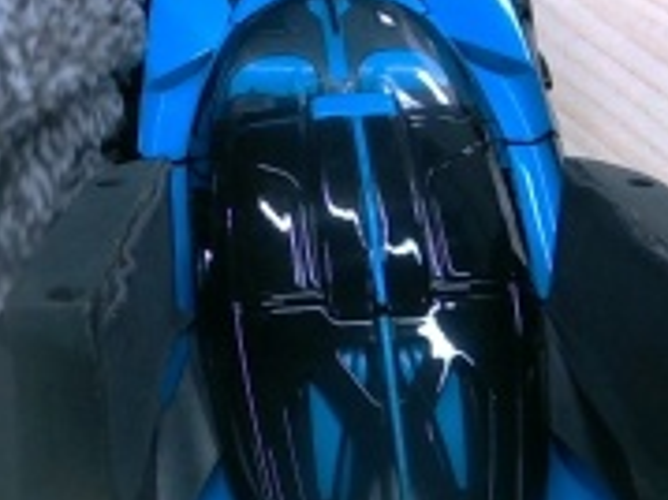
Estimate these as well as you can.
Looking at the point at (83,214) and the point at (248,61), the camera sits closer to the point at (83,214).
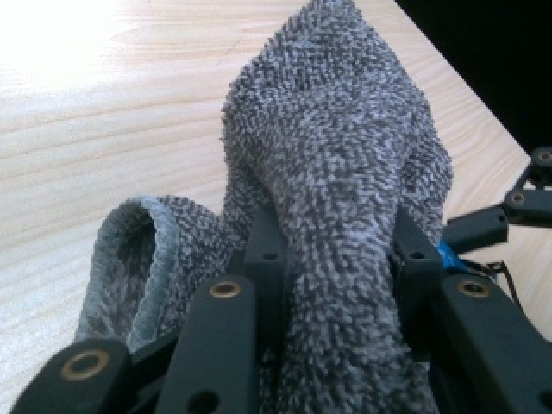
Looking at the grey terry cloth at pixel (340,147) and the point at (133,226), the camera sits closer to the grey terry cloth at pixel (340,147).
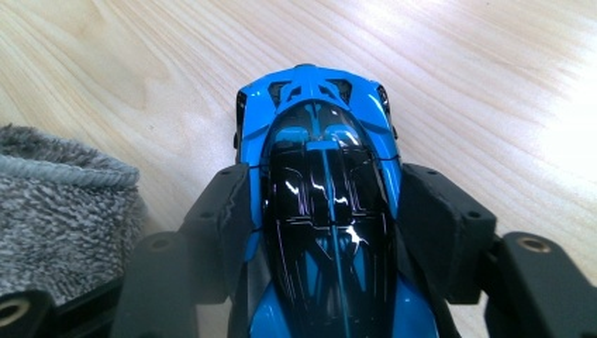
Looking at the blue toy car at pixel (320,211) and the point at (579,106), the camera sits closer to the blue toy car at pixel (320,211).
